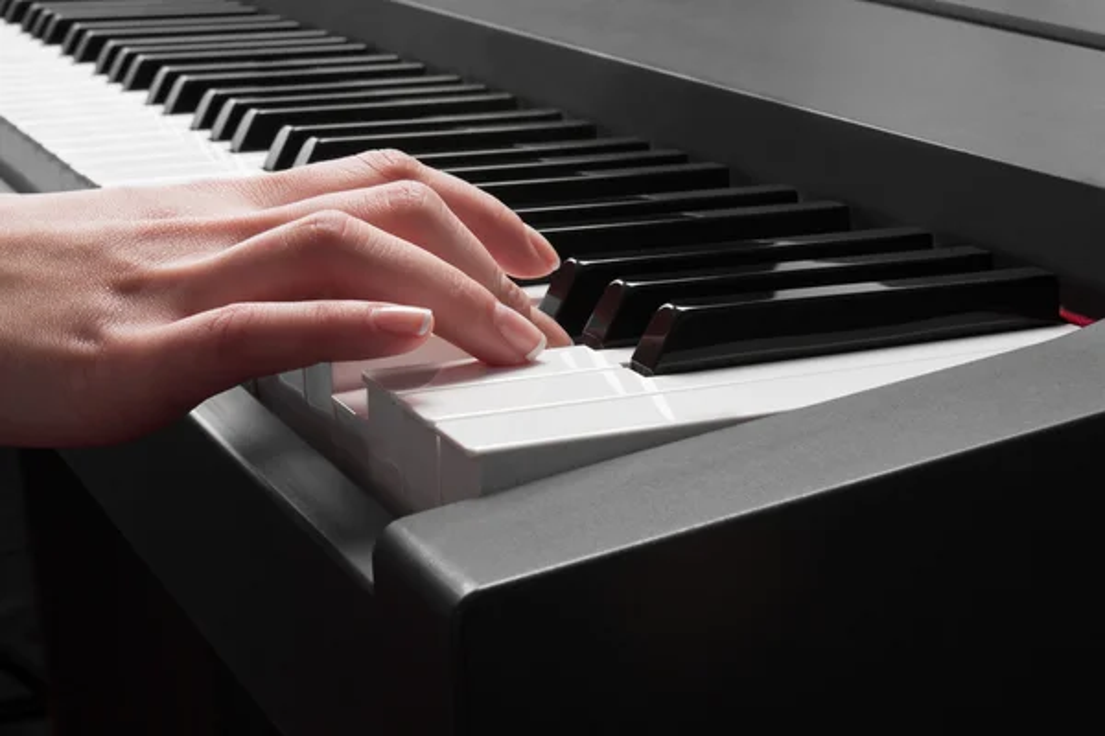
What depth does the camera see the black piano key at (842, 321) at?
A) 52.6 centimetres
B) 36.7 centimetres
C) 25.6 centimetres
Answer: A) 52.6 centimetres
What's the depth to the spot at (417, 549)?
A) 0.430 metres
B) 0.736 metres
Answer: A) 0.430 metres
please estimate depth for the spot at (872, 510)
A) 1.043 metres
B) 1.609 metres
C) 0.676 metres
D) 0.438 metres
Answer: D) 0.438 metres
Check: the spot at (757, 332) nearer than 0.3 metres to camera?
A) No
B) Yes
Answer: A) No
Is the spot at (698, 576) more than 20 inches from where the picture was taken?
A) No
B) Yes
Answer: A) No
